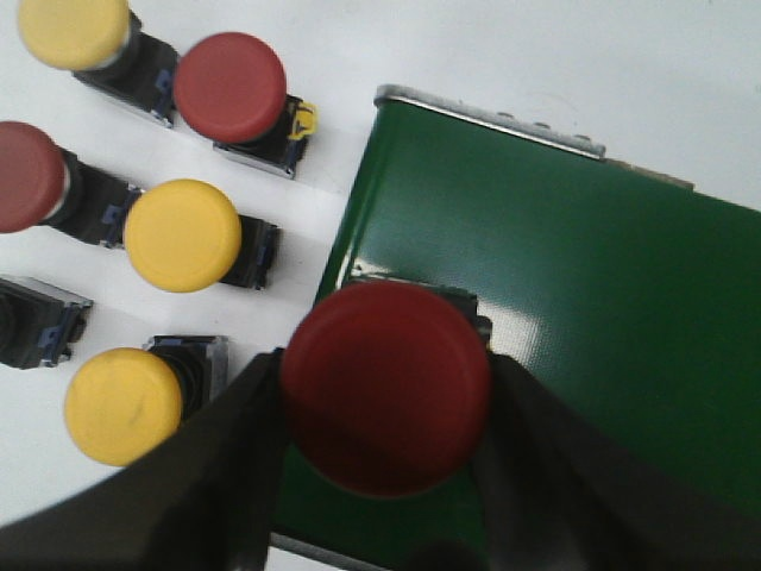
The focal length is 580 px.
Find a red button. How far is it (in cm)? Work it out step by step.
Pixel: (387, 377)
Edge pixels: (369, 284), (404, 494)
Apparent size = sqrt((404 - 369)^2 + (494 - 284)^2) = 213 px
True size ≈ 3.8 cm
Depth = focal length * true size / apparent size = 580 * 3.8 / 213 = 10.3 cm
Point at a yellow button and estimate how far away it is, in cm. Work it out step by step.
Pixel: (183, 225)
Edge pixels: (125, 236), (240, 236)
Apparent size = 240 - 125 = 115 px
True size ≈ 3.8 cm
Depth = focal length * true size / apparent size = 580 * 3.8 / 115 = 19.2 cm
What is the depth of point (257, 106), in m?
0.20
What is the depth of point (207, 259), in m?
0.20
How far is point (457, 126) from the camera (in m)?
0.20
